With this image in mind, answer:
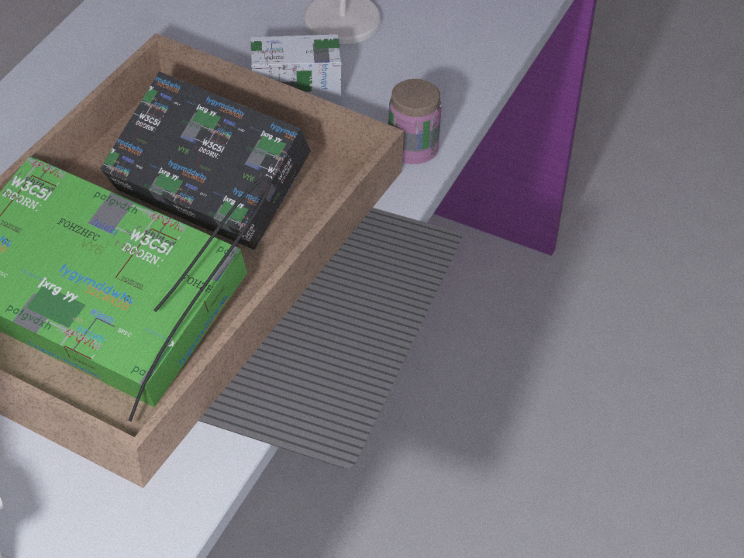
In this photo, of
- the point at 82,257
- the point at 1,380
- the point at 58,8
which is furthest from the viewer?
the point at 58,8

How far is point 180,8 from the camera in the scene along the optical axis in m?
2.230

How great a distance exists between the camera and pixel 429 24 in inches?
87.29

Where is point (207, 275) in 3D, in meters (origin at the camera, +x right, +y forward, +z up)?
(-0.195, 1.738, 0.004)

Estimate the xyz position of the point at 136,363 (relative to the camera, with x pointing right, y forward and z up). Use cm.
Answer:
(-27.1, 168.3, -9.7)

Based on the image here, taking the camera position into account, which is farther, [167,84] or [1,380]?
[167,84]

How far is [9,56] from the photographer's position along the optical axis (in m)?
3.220

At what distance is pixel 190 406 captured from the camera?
1.666 metres

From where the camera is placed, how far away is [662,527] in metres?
2.431

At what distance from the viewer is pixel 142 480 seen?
1.627m

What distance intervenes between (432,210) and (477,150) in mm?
794

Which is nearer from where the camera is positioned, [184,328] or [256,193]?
[184,328]

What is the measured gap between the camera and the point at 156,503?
5.332 feet

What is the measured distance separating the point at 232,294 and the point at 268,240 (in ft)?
0.335

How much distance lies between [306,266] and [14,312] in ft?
1.170

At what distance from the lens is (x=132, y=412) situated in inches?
65.15

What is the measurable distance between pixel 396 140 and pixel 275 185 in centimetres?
18.0

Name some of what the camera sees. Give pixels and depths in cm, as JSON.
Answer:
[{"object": "jar", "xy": [416, 118], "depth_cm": 194.2}]
